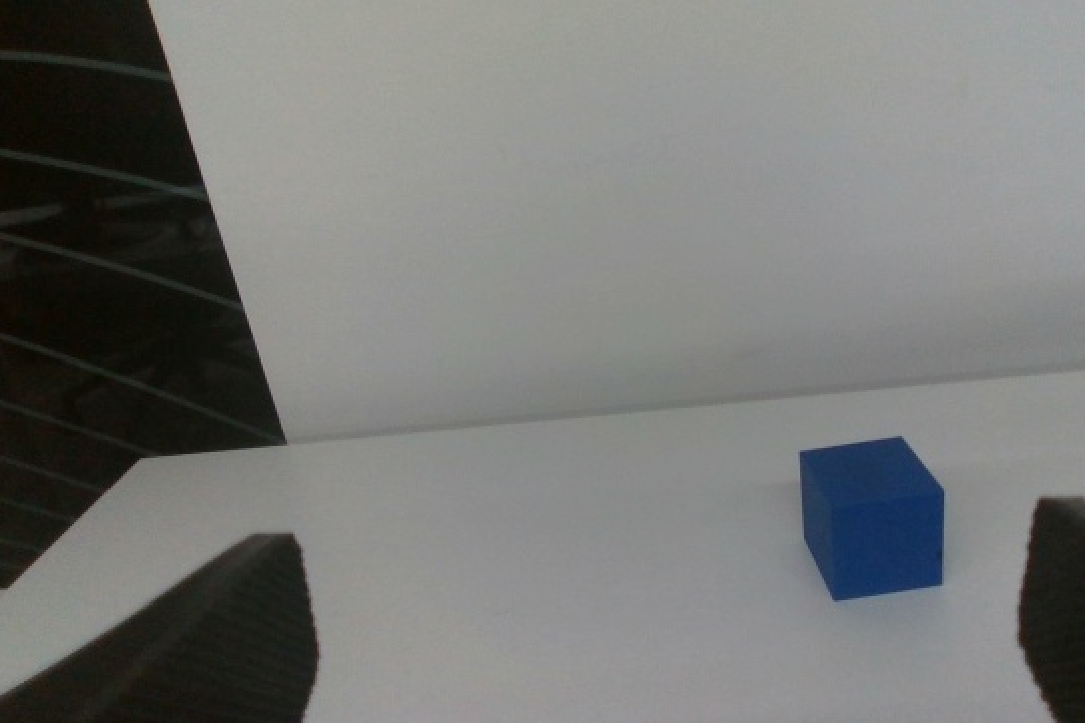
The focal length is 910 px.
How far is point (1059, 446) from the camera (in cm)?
49.8
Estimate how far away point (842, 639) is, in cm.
38.3
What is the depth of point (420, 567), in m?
0.460
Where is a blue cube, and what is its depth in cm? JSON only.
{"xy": [871, 519], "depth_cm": 39.0}
